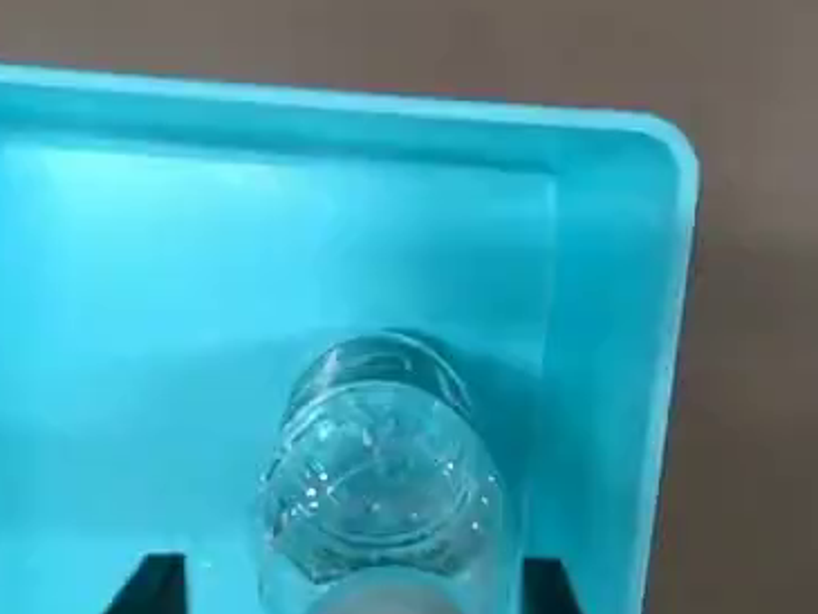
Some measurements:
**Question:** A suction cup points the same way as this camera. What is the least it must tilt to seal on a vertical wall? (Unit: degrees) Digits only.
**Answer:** 82

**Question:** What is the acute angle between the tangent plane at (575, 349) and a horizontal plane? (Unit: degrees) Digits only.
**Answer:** 86

